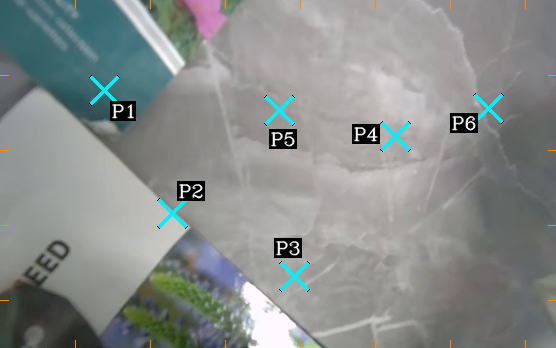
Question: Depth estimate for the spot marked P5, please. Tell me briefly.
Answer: Around 91 mm.

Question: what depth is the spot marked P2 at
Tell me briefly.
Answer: Maybe 79 mm.

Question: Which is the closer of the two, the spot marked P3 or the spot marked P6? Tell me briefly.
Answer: Pretty sure it's the spot marked P3.

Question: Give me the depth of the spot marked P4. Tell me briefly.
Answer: Around 110 mm.

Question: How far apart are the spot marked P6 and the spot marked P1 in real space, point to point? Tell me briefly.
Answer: ~131 mm

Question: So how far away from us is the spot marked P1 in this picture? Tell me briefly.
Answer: Somewhere near 71 mm.

